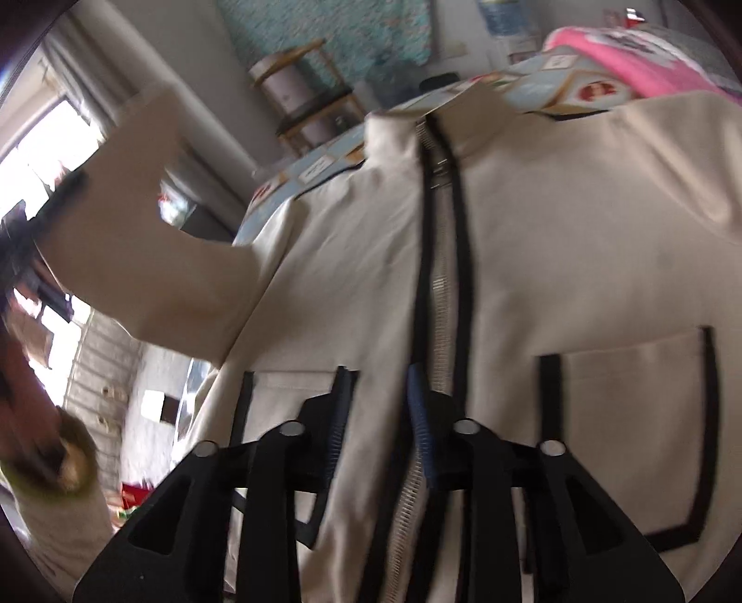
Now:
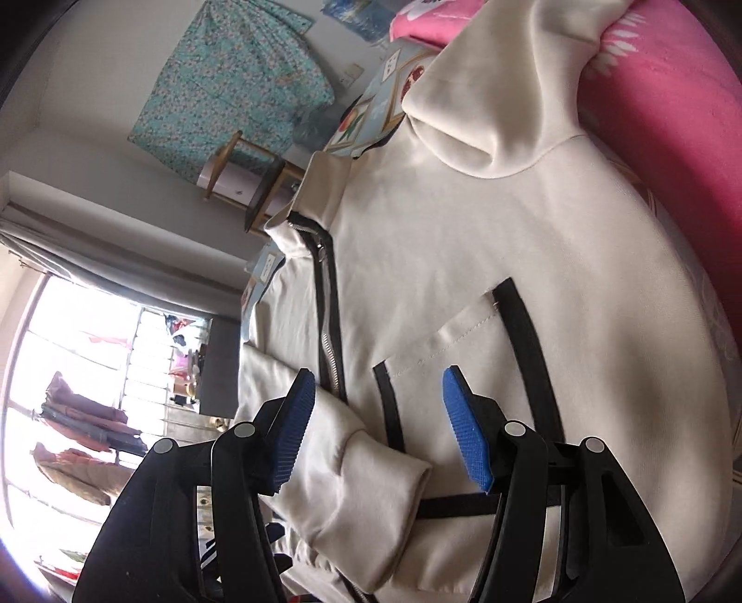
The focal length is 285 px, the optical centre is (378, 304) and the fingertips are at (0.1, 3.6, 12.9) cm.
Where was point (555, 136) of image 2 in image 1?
out of view
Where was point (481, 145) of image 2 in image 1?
[709, 201]
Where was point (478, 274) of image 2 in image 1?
[688, 306]
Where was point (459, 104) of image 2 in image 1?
[689, 152]
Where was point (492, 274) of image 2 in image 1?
[700, 314]
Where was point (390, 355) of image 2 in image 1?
[571, 350]
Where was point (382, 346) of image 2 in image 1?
[551, 332]
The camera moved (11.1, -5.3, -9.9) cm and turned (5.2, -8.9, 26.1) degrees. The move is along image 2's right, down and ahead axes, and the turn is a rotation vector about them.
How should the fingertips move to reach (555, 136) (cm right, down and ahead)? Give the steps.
Match in image 1: out of view, so can't triangulate
Estimated depth ~ 12.0 cm
Right of the camera ~ 10.3 cm
Down from the camera ~ -9.8 cm
From the fingertips = (right, down, depth) - fingertips = (10.3, -9.8, 12.0) - (0.1, 3.6, 12.9) = (10.2, -13.4, -0.9) cm
Would the fingertips close on that exact spot? no
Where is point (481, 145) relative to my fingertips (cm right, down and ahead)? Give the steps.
Match in image 1: (709, 201)
Lens distortion: too large to triangulate
Estimated depth ~ 15.5 cm
Right of the camera ~ 6.6 cm
Down from the camera ~ -10.3 cm
From the fingertips = (right, down, depth) - fingertips = (6.6, -10.3, 15.5) - (0.1, 3.6, 12.9) = (6.5, -13.9, 2.6) cm
Would the fingertips close on that exact spot? no
